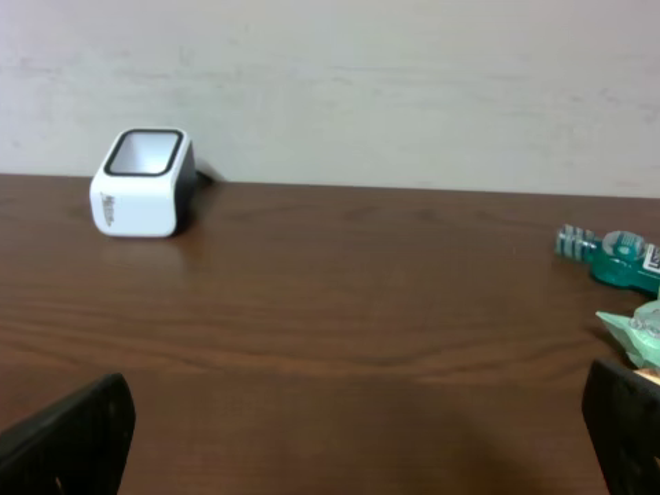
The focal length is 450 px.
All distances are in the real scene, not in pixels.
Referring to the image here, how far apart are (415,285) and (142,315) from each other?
9.54 inches

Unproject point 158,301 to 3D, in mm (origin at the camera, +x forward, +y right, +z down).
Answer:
(395, -148, 47)

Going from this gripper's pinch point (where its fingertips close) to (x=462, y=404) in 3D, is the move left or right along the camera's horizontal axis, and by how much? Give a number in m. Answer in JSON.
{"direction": "right", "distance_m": 0.087}

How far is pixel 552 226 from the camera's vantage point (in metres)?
0.523

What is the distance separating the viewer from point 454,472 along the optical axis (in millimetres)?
260

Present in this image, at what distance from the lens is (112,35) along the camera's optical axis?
1.779ft

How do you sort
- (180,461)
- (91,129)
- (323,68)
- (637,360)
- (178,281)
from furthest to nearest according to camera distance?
(91,129) → (323,68) → (178,281) → (637,360) → (180,461)

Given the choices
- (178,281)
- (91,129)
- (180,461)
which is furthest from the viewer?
(91,129)

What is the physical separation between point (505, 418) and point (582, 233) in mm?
244

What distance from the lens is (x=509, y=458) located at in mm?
266

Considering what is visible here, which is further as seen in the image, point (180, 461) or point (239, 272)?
point (239, 272)

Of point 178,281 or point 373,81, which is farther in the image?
point 373,81

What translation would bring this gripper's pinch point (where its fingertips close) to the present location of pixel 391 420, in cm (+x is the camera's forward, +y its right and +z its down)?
(19.6, 3.6, 7.9)

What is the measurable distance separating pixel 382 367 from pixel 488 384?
0.077 metres

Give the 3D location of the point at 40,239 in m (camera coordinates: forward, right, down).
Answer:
(0.484, -0.306, -0.008)

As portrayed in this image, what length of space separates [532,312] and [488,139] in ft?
0.896

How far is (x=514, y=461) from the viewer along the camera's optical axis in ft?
0.867

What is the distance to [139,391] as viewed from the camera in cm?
31.2

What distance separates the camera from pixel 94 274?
0.429 meters

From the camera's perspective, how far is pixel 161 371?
0.326m

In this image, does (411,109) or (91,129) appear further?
(91,129)

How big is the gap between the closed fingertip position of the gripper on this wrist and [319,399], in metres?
0.222

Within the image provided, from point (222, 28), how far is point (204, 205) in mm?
211

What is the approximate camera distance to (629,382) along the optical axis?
7.9 centimetres

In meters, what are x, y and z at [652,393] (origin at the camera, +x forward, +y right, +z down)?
(0.073, 0.055, 0.025)

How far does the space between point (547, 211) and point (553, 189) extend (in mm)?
60

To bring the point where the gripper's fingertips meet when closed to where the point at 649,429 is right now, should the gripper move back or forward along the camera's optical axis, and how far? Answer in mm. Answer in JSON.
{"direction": "back", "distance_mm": 23}
